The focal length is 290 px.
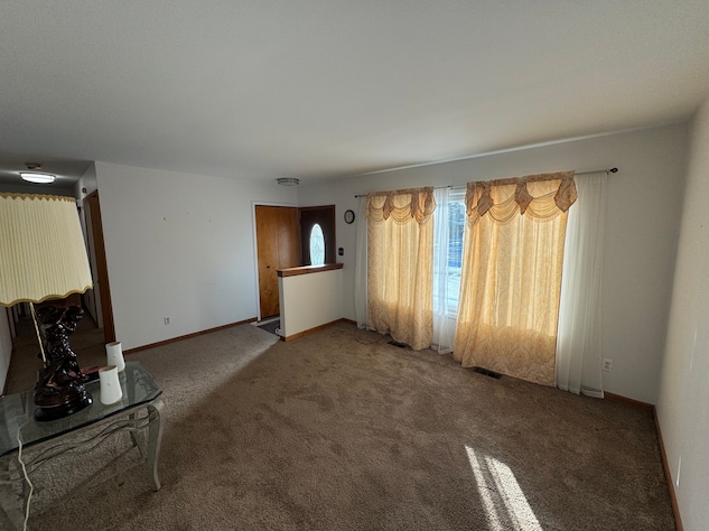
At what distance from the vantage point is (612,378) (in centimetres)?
250

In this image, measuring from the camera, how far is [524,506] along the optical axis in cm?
158

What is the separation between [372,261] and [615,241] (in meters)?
2.52

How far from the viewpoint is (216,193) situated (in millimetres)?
4169

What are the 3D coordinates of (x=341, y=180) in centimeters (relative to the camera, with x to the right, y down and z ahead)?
(-20, -129, 441)

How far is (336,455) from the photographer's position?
1.93 m

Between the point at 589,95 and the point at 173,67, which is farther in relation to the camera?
the point at 589,95

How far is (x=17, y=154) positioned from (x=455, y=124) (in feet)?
13.3

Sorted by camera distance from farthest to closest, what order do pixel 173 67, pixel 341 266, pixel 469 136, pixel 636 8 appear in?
1. pixel 341 266
2. pixel 469 136
3. pixel 173 67
4. pixel 636 8

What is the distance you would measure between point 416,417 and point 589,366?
1.65 m

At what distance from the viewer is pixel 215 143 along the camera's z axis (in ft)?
8.37

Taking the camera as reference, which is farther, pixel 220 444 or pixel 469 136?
pixel 469 136

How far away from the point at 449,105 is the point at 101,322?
5312 millimetres

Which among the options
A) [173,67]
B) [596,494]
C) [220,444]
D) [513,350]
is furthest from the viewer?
[513,350]

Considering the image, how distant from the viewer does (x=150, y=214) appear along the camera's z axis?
3607mm

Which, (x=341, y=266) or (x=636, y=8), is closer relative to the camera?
(x=636, y=8)

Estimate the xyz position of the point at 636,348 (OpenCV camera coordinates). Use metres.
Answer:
(2.31, 0.68, 2.37)

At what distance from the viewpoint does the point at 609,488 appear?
166 centimetres

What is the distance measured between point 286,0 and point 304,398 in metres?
2.63

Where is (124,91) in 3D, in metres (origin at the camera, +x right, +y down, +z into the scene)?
(-1.25, -0.94, 1.56)

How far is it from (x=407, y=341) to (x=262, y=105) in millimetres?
3059

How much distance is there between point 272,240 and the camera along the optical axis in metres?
4.89

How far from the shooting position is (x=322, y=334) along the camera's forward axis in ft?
13.6
